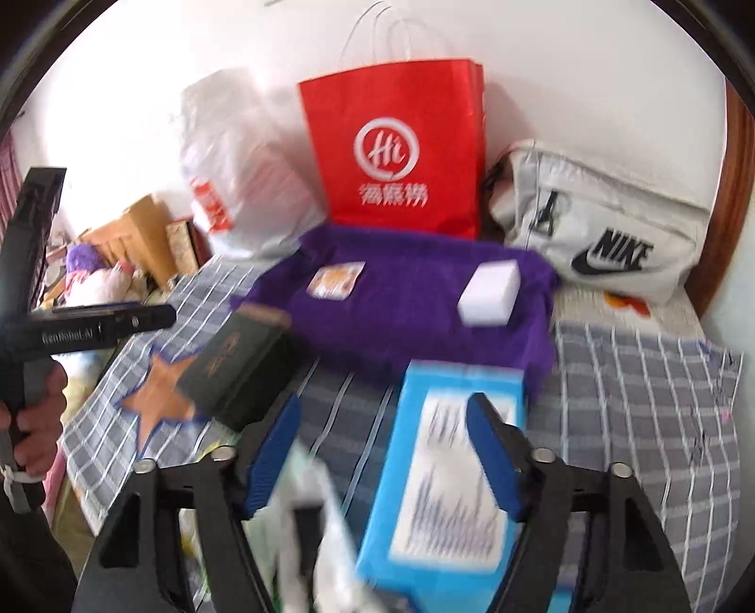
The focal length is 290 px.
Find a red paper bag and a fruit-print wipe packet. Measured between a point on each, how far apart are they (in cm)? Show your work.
Red paper bag: pixel (396, 146), depth ≈ 31.4 cm
Fruit-print wipe packet: pixel (336, 278), depth ≈ 38.3 cm
Offset across the image ≈ 17.8 cm
Depth offset = 38.3 - 31.4 = 6.9 cm
Distance = sqrt(offset across the image^2 + depth offset^2) = sqrt(17.8^2 + 6.9^2) = 19.1 cm
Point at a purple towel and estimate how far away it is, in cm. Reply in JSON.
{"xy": [415, 302], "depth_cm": 33.9}
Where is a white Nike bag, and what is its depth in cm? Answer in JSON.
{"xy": [599, 231], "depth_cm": 26.8}
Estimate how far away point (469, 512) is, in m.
0.14
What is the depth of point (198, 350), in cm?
33.3
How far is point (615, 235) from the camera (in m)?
0.26
